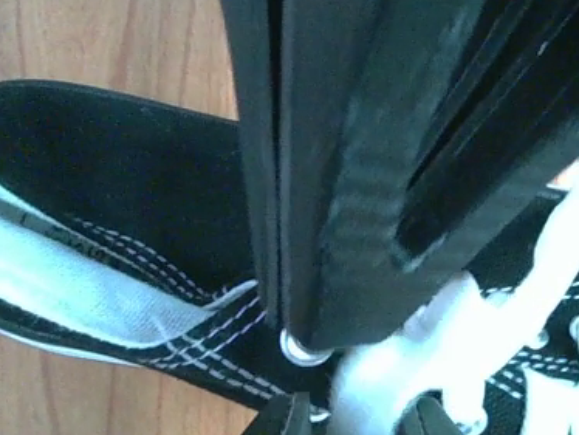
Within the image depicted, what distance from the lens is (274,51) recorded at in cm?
6.3

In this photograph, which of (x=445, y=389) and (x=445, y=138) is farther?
(x=445, y=389)

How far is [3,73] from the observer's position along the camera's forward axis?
18.0cm

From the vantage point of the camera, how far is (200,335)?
0.108 metres

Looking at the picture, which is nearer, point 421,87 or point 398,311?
point 421,87

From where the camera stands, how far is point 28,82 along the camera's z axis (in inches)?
5.83

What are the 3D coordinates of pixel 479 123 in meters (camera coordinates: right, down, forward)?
(0.024, -0.012, 0.073)

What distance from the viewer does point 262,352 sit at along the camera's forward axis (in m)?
0.109

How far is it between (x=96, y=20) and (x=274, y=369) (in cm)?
12.5

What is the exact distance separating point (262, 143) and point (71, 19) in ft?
0.459

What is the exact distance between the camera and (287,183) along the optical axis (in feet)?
0.201

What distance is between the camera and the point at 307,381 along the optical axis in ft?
0.366

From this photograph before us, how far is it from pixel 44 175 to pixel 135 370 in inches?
2.36

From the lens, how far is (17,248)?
0.399 feet

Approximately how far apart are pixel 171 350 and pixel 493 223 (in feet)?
0.206

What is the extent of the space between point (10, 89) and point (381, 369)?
10.8 centimetres

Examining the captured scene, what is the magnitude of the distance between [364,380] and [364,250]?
4.0 cm

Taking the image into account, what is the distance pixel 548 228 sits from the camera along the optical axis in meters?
0.127

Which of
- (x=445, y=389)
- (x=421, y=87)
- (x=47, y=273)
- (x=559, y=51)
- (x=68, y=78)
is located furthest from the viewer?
(x=68, y=78)

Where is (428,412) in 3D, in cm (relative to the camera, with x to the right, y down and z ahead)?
(1.9, 2.7, 8.3)

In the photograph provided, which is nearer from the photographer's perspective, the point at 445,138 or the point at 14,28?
the point at 445,138

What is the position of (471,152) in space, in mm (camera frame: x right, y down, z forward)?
(22, -8, 72)

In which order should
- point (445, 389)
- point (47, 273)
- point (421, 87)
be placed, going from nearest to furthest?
point (421, 87), point (445, 389), point (47, 273)
